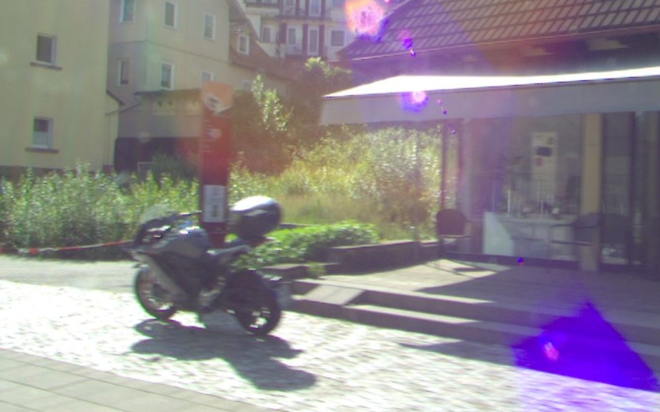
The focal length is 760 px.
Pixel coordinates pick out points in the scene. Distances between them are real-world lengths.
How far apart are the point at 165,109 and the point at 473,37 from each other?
121 ft

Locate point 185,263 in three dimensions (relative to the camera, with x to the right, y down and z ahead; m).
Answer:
(-1.37, 0.53, 7.94)

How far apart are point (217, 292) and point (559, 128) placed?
23.2ft

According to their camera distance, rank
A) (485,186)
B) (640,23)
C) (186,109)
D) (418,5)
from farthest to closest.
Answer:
(186,109)
(485,186)
(418,5)
(640,23)

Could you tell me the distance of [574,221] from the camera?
1101 centimetres

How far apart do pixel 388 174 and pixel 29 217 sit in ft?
30.8

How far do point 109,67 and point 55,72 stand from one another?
3051 mm

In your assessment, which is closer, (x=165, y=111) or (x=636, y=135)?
(x=636, y=135)

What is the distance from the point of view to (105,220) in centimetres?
1916

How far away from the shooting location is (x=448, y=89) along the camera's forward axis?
8554 mm

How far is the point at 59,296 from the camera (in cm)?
1069

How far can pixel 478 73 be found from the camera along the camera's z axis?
32.8 ft

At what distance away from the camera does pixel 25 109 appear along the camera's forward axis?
3707 cm

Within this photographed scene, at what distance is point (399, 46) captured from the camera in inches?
450

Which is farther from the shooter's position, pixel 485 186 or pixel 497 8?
pixel 485 186

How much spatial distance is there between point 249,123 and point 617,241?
117ft

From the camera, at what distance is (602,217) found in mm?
10091

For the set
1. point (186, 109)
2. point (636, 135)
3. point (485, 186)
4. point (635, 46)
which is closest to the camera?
point (635, 46)

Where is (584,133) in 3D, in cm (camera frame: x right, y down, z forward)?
(423, -115, 1221)

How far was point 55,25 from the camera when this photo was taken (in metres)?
38.1

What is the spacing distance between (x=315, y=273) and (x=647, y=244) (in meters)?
4.71

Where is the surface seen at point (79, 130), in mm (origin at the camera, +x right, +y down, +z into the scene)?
(-11699, -3538, 39505)

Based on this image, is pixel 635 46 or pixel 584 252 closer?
pixel 635 46
